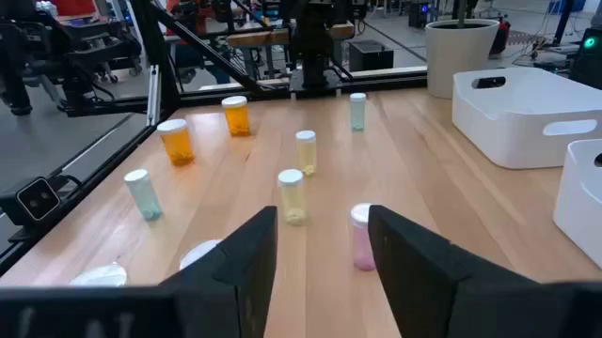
Would the round white cap @ column 172, row 126 lead if the pink bottle @ column 364, row 264 and the round white cap @ column 172, row 126 got reeled in toward the camera together? Format: JSON
Answer:
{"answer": "no"}
A tray lid slides in from the camera's right side. Which is hidden last: the round white cap @ column 172, row 126 or the pink bottle @ column 364, row 264? Format: JSON
Answer:
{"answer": "the round white cap"}
Using top-left origin pixel coordinates, which of the round white cap @ column 172, row 126 or the pink bottle @ column 364, row 264 has the maximum vertical coordinate? Format: JSON
Answer:
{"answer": "the pink bottle"}
If I want to set a napkin beside the round white cap @ column 172, row 126 on the side facing the pink bottle @ column 364, row 264, which side of the round white cap @ column 172, row 126 is that in the image, right or left? Format: JSON
Answer:
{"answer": "right"}
